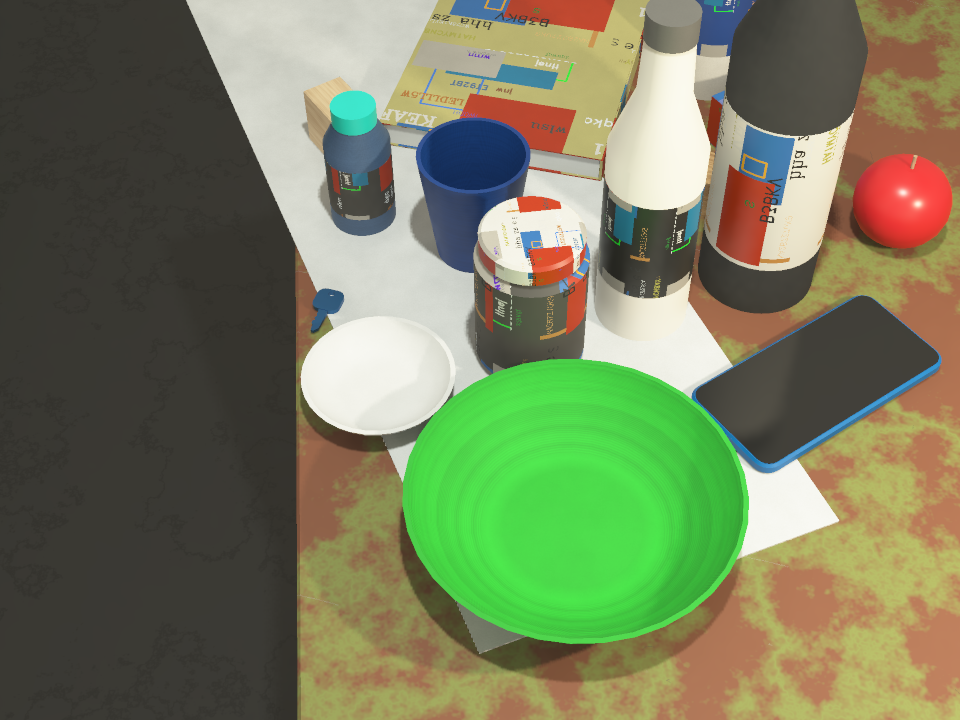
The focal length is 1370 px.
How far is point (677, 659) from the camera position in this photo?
737mm

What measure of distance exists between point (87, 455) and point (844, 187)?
3.542ft

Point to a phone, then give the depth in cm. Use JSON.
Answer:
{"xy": [816, 382], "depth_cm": 84.9}

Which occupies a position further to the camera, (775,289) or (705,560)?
(775,289)

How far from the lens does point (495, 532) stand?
2.574 ft

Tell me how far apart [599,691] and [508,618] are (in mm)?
61

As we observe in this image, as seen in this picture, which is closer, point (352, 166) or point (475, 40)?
point (352, 166)

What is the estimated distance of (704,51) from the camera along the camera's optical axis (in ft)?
3.312

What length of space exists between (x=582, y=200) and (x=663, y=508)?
10.56 inches

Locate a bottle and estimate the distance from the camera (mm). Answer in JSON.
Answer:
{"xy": [359, 166], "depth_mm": 901}

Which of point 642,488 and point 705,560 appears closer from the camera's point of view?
point 705,560

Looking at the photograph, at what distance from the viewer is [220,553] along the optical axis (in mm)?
1620

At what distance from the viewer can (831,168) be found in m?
0.817

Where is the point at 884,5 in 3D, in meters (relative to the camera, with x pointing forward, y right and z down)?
(1.119, 0.329, -0.289)

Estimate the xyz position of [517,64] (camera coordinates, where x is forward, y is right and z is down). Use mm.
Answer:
(1039, 28, -224)

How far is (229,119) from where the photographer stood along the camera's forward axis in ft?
7.012

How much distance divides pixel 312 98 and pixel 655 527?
404 millimetres

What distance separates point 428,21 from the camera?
107.6 cm

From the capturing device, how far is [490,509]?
795 mm
